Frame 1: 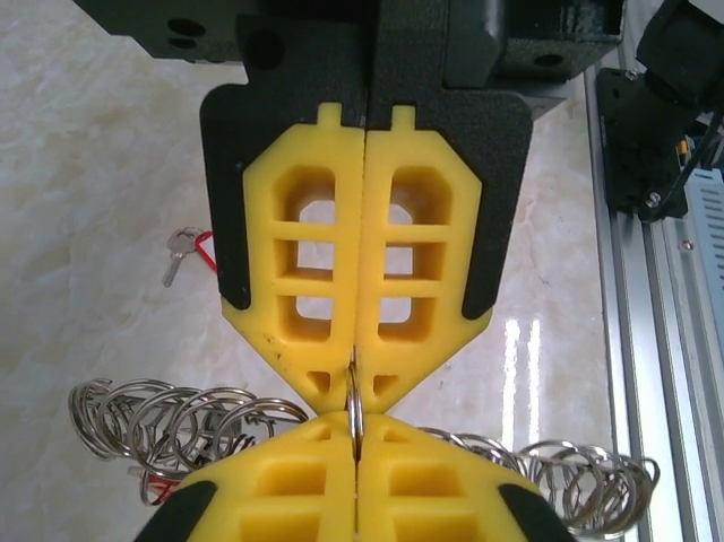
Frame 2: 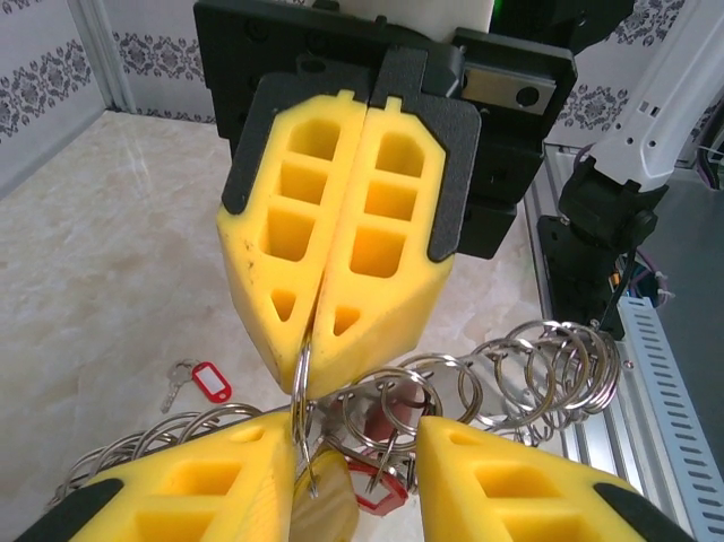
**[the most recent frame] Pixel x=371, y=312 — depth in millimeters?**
88

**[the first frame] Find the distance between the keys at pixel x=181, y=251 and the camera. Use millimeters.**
375

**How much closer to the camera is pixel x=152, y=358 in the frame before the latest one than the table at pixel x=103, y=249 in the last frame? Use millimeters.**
204

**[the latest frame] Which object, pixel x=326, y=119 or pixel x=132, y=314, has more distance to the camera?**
pixel x=132, y=314

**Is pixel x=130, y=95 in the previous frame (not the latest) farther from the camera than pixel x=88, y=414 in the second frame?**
Yes.

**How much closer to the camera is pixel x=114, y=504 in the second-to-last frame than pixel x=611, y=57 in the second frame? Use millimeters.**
360

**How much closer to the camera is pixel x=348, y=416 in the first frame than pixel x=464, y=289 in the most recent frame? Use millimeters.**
428

